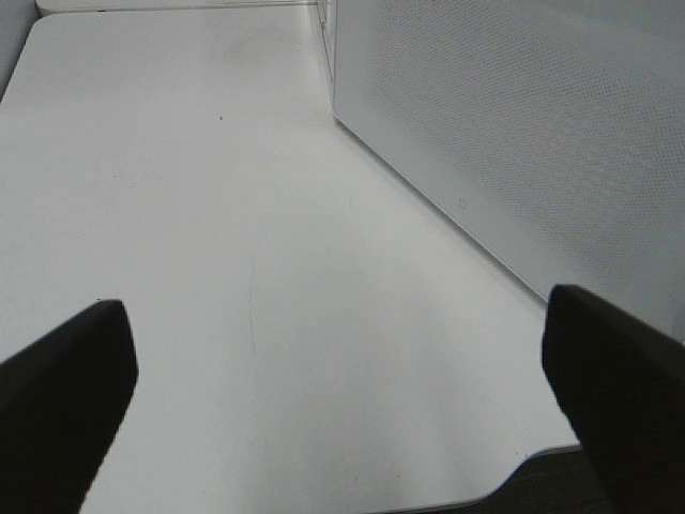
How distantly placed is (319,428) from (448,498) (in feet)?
0.291

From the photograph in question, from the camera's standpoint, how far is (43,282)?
41.5 centimetres

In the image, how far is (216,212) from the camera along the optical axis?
467 millimetres

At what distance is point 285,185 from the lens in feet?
1.608

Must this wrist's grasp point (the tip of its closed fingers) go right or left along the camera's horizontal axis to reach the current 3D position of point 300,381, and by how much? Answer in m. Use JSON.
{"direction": "left", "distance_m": 0.028}

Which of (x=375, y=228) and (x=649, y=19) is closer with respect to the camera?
(x=649, y=19)

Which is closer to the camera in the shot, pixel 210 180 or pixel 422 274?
pixel 422 274

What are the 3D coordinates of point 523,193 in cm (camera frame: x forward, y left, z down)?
(37.0, -12.8, -2.8)

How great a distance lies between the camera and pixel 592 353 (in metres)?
0.104

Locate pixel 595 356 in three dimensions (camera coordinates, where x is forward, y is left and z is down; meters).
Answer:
(0.103, -0.049, 0.024)

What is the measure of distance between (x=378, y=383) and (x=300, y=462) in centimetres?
7.3

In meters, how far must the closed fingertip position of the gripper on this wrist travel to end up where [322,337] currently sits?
0.271

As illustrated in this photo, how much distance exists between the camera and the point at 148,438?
1.112 ft

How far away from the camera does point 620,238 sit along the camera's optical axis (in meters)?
0.320

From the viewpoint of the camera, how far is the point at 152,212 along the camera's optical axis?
1.527 ft

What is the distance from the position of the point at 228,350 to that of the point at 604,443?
30.9 centimetres

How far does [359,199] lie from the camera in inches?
18.89

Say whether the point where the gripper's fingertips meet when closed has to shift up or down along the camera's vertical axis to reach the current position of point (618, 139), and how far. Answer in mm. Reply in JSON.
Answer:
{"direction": "up", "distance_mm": 84}

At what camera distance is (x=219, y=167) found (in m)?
0.505

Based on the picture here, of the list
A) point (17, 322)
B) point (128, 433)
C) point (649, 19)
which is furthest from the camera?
point (17, 322)

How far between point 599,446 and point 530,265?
31.1cm

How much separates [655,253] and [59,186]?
47.3 centimetres

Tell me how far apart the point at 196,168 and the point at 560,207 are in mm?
324

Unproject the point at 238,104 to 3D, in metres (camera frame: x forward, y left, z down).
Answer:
(0.568, 0.110, -0.139)

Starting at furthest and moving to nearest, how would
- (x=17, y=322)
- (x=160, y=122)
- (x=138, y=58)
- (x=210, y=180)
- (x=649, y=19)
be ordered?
1. (x=138, y=58)
2. (x=160, y=122)
3. (x=210, y=180)
4. (x=17, y=322)
5. (x=649, y=19)

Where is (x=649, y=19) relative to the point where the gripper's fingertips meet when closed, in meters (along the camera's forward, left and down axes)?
(0.134, -0.148, -0.134)
